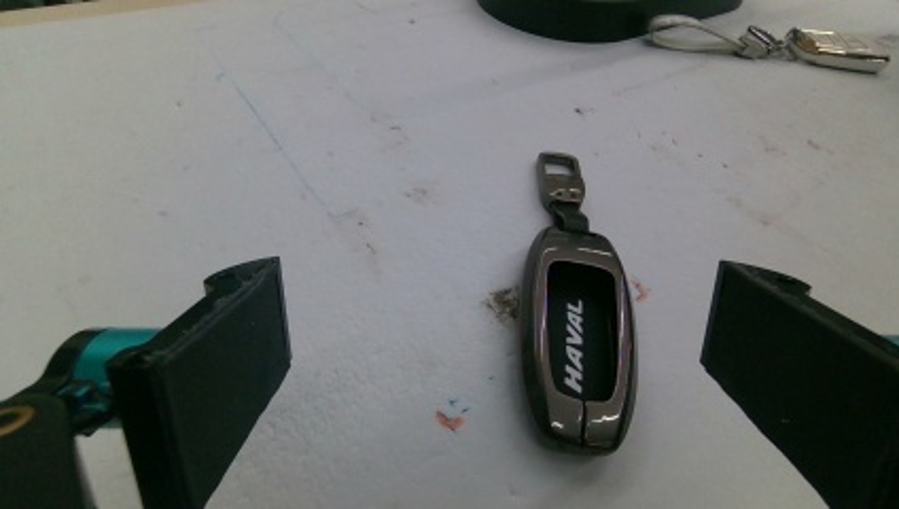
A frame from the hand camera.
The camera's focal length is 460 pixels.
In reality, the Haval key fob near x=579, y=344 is 0.040 meters wide.
